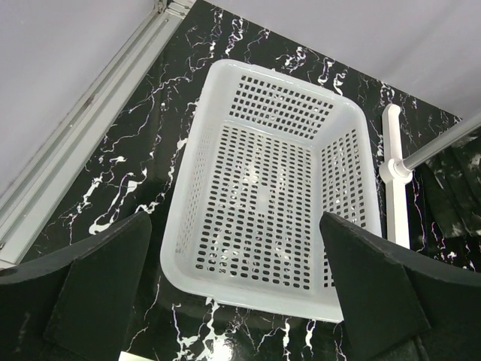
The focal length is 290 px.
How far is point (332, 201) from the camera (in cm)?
46.4
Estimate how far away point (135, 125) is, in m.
0.472
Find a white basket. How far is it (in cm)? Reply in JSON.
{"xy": [278, 156], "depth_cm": 51.9}
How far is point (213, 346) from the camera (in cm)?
35.9
